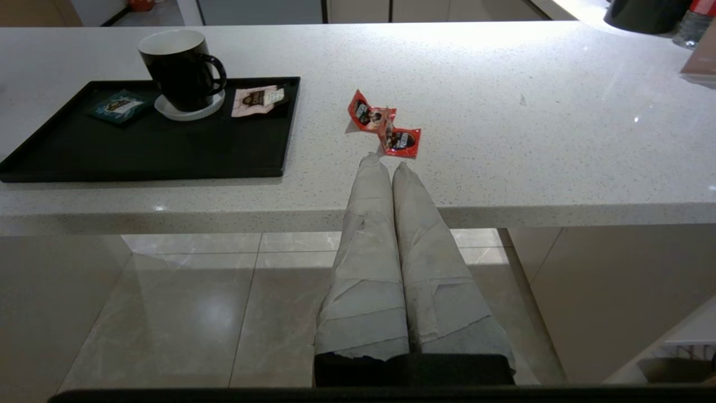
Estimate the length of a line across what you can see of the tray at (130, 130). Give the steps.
Physical size: about 35.0 cm
Edges: (33, 132), (291, 127)
Size in pixels = sqrt((291 - 33)^2 + (132 - 127)^2) = 258 px
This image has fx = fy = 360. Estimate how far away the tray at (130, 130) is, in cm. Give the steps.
Distance from the camera = focal length * physical size / size in pixels = 360 * 35.0 / 258 = 48.8 cm
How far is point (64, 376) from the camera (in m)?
1.17
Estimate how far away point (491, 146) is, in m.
0.48
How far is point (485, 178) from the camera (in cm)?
43.5
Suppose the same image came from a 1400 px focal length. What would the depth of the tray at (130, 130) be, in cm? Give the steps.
Distance from the camera = focal length * physical size / size in pixels = 1400 * 35.0 / 258 = 189.9 cm
